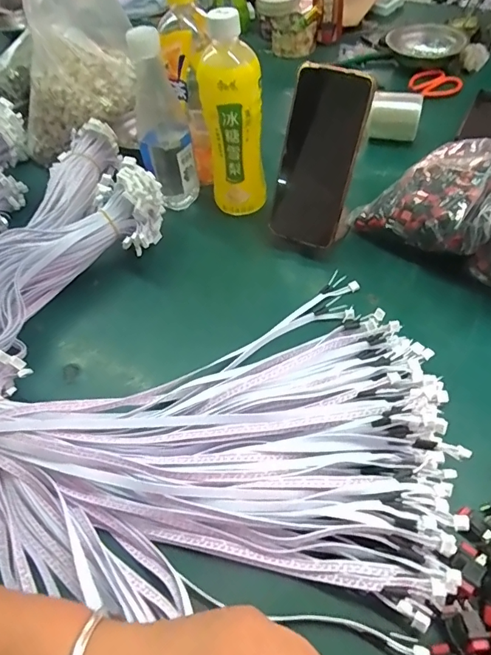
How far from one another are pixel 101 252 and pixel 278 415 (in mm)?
274

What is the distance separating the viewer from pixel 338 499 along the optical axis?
1.012 ft

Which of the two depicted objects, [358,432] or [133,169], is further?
[133,169]

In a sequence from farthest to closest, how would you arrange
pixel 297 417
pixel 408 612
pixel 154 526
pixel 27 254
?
pixel 27 254, pixel 297 417, pixel 154 526, pixel 408 612

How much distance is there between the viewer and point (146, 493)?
31.5 cm

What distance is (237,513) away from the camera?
0.309 m

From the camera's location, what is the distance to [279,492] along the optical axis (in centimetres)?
31.6

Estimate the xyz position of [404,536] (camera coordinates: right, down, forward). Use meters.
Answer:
(0.101, 0.133, 0.290)

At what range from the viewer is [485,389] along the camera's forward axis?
38.0 centimetres

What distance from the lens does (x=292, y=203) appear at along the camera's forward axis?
0.477 meters

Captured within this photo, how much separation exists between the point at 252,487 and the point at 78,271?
0.991ft

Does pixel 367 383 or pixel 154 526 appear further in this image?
pixel 367 383

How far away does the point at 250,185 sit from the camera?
52.4 cm

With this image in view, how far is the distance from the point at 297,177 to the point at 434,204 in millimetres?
139

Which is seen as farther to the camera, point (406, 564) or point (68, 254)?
point (68, 254)

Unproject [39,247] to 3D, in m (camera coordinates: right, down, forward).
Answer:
(-0.202, -0.078, 0.446)

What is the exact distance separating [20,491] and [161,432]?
109 millimetres

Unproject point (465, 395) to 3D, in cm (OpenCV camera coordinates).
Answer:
(18.2, 5.7, 37.7)

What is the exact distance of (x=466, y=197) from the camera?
16.77 inches

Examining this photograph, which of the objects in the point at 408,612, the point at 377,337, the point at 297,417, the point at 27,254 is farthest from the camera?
the point at 27,254

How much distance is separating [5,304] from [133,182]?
0.175 meters

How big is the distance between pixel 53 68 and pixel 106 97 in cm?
6.8

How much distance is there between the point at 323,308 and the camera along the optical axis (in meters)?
0.441
